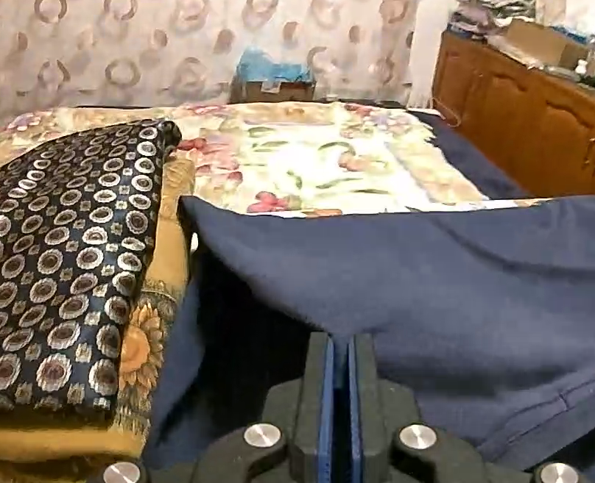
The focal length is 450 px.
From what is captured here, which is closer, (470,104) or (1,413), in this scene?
(1,413)

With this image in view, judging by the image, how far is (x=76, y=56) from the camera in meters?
1.667

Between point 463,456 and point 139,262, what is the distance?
20.7 cm

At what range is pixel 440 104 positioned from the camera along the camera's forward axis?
7.089ft

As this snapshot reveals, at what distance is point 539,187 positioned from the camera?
157.9 cm

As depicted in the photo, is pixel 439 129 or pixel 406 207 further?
pixel 439 129

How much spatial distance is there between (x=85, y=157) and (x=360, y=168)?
86.9 centimetres

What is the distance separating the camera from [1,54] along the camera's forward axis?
1.543 metres

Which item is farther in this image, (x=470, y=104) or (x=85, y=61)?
(x=470, y=104)

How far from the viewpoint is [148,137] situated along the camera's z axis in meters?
0.327

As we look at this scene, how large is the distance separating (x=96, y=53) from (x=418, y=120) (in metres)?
1.347

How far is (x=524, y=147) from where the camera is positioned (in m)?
1.630

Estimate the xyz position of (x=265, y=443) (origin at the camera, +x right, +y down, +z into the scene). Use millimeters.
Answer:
(-6, 35, 74)

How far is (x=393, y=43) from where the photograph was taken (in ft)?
6.486

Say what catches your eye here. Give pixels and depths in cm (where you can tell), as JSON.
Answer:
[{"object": "navy garment", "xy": [501, 287]}, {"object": "bed", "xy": [322, 155], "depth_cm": 115.0}]

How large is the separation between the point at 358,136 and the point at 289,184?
0.380 metres

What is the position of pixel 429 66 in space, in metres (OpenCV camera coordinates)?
(0.651, -0.886, 2.111)

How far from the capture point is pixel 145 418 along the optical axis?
0.182 m
